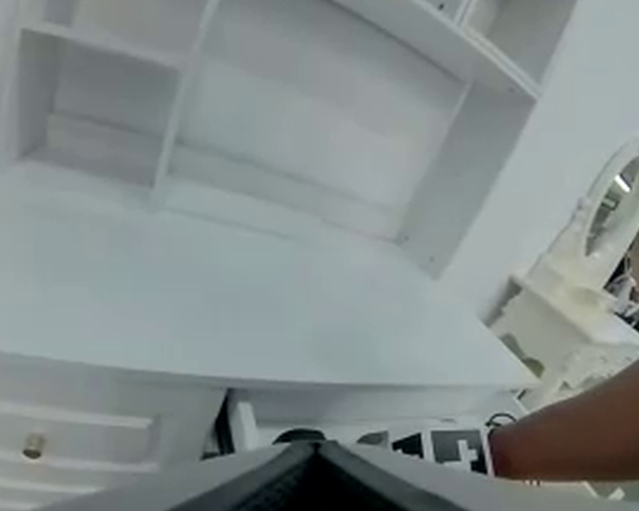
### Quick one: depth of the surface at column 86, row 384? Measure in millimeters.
282

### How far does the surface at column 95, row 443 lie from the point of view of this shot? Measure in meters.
0.323

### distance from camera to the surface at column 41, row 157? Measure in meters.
0.573

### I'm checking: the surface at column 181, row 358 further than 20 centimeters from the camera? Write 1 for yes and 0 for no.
1

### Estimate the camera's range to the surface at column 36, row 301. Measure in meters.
0.299

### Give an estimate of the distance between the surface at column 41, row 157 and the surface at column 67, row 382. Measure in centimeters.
52.6

